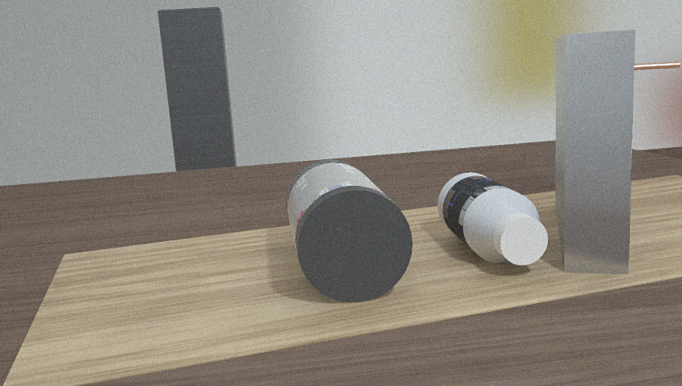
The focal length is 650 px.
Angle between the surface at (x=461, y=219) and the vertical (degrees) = 9
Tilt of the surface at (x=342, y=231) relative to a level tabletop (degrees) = 90
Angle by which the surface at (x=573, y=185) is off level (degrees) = 90
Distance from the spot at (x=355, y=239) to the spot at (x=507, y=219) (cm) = 10
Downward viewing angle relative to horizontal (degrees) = 11
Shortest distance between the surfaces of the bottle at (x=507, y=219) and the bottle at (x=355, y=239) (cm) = 5
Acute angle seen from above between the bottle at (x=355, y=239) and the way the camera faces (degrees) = 7
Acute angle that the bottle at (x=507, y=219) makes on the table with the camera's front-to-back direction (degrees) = 6
